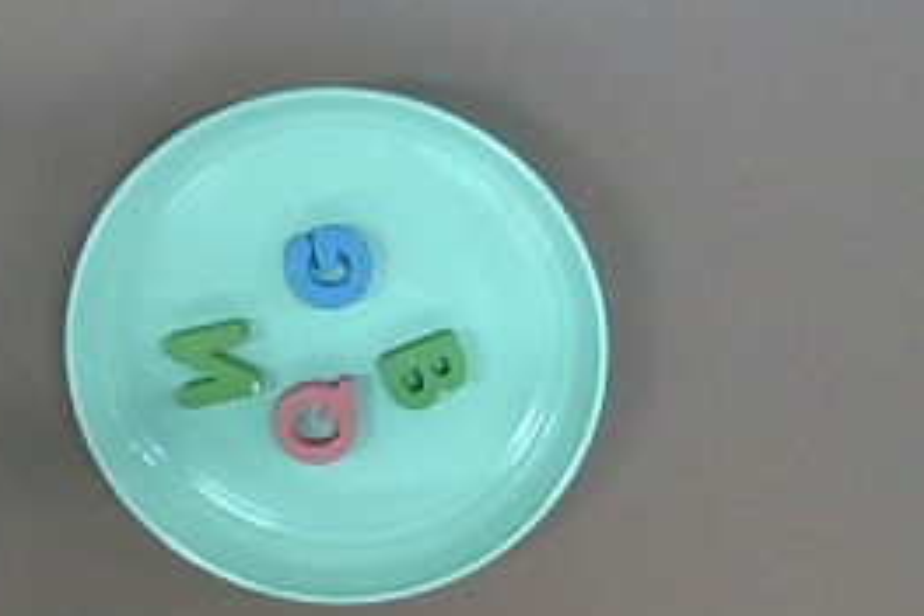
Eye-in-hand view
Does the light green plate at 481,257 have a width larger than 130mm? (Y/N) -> Y.
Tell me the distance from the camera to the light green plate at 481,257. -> 513mm.
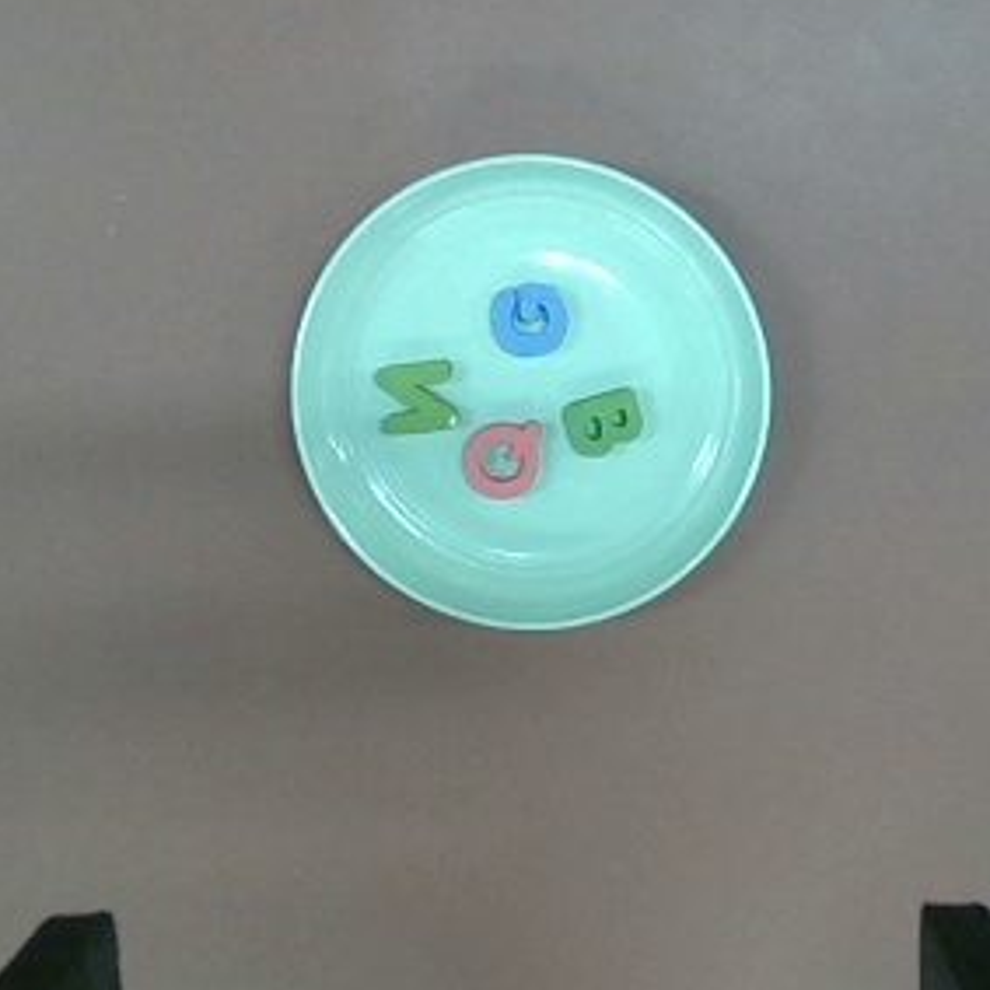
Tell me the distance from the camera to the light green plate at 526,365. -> 582mm.
